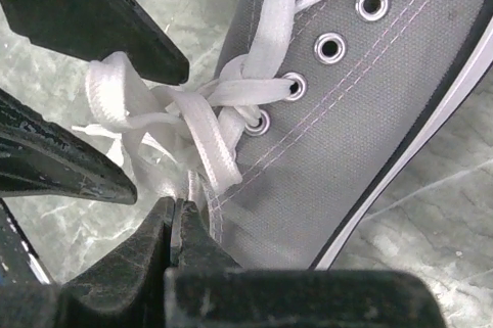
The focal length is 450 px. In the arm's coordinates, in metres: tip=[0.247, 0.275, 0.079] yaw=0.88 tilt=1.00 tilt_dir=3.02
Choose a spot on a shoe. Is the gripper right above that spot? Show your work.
Shoe: at (372, 29)
Spot straight below the gripper: (283, 186)
Gap right in the picture ≈ 0.054 m
Gap up in the picture ≈ 0.057 m
Picture right, in the arm's axes = (cos(yaw), sin(yaw)) = (cos(0.88), sin(0.88)) = (0.637, 0.771)
Picture up, in the arm's axes = (-sin(yaw), cos(yaw)) = (-0.771, 0.637)
Move = gap right * picture right + gap up * picture up = 0.054 * (0.637, 0.771) + 0.057 * (-0.771, 0.637) = (-0.010, 0.078) m
New position = tip + move = (0.247, 0.275) + (-0.010, 0.078) = (0.237, 0.353) m
Length of the move = sqrt((-0.010)^2 + 0.078^2) = 0.079 m
Lined up (within 0.02 m)? 0.079 >= 0.02, so no
